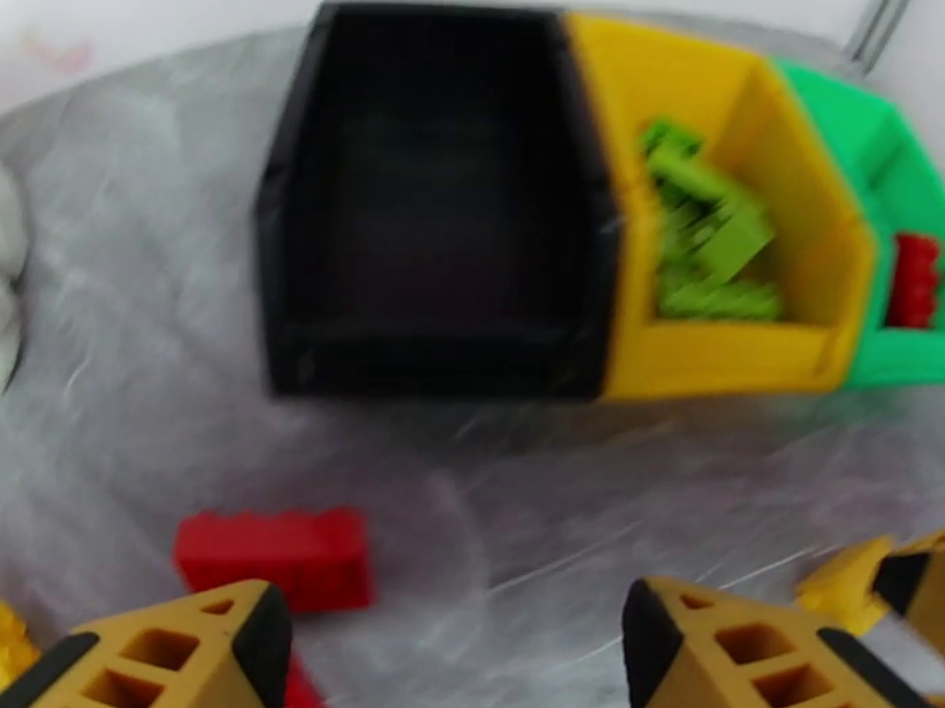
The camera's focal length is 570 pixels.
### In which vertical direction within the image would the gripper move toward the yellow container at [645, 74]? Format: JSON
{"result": "up"}

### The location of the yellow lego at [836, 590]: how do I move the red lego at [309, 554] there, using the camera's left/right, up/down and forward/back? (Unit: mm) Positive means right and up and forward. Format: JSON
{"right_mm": 196, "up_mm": -34, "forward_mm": 5}

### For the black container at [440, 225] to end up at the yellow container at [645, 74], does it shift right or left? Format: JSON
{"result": "right"}

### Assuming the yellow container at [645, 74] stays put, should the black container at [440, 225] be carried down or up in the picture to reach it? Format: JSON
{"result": "up"}

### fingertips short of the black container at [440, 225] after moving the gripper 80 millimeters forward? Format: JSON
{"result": true}

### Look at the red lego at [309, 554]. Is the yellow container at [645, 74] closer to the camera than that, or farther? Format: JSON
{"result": "farther"}

